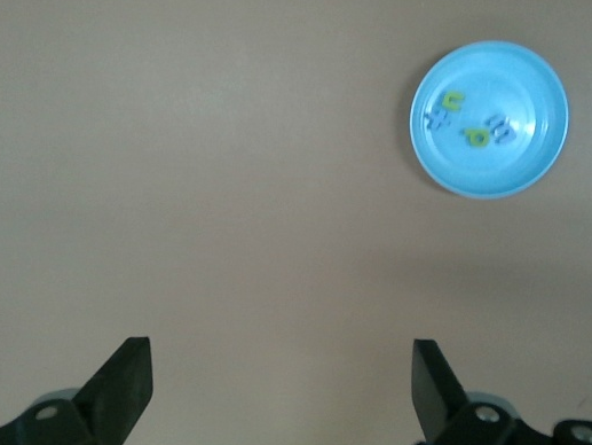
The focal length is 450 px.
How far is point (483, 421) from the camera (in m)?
0.10
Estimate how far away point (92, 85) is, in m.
0.65
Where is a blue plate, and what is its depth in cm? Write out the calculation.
Pixel: (490, 104)
Opposite edges: (410, 119), (567, 119)
Size in pixels = 567 - 410 = 157 px
True size ≈ 19.8 cm
Depth = focal length · true size / size in pixels = 450 · 19.8 / 157 = 56.8 cm
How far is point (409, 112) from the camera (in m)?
0.61
